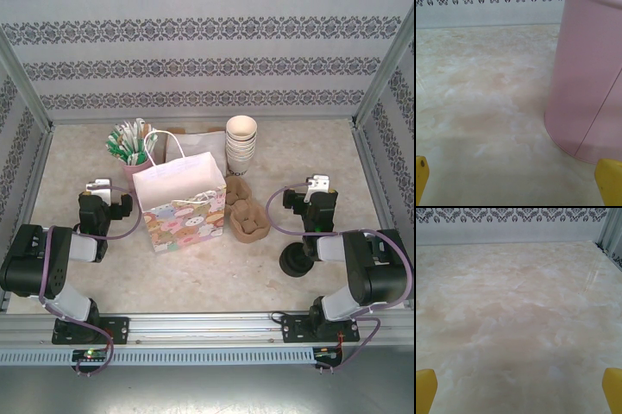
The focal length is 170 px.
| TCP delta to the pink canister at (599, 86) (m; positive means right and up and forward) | (0.05, 0.04, 0.03) |
